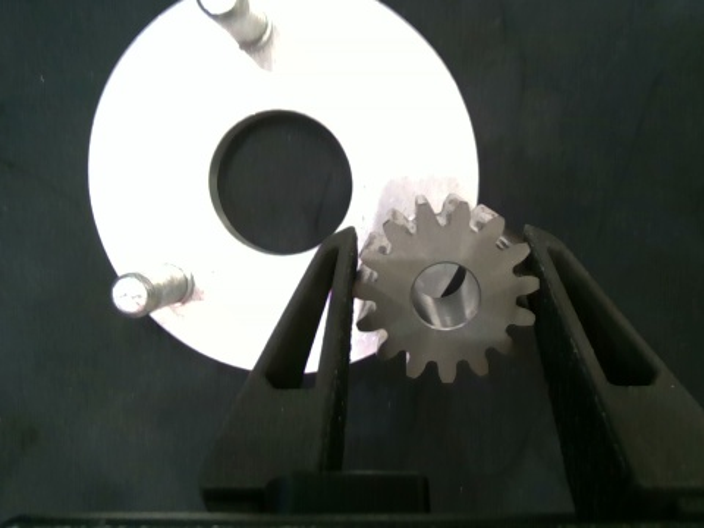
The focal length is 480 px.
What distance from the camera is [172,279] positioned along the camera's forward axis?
0.549 feet

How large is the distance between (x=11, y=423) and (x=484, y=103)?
0.728ft

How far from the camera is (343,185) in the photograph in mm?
173

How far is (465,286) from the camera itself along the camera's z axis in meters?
0.11

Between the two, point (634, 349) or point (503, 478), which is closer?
point (634, 349)

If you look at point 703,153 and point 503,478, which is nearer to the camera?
point 703,153

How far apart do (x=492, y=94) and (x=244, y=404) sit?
13.6 centimetres

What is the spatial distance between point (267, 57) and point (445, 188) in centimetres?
7.5

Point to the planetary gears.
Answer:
[442, 294]

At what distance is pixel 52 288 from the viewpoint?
0.631 ft

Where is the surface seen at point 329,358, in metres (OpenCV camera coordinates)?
(-0.004, 0.016, 0.081)

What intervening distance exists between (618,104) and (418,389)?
0.12 meters

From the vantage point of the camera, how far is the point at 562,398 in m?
0.09

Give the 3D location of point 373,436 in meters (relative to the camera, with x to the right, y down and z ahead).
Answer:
(0.009, 0.067, 0.184)

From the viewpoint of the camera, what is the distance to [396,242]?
0.10m

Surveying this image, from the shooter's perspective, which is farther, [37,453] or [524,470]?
[37,453]

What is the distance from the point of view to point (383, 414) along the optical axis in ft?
0.60

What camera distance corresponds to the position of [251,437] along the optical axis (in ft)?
0.23
